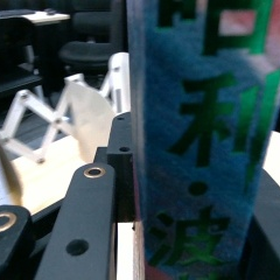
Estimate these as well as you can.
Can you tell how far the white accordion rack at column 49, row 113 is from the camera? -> 13.1 inches.
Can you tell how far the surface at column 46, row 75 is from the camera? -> 79.1 inches.
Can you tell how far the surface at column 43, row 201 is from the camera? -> 14.0 inches.
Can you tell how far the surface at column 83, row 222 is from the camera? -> 2.3 inches.
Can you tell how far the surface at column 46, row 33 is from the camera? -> 76.3 inches.
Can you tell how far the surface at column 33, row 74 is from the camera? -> 64.7 inches.
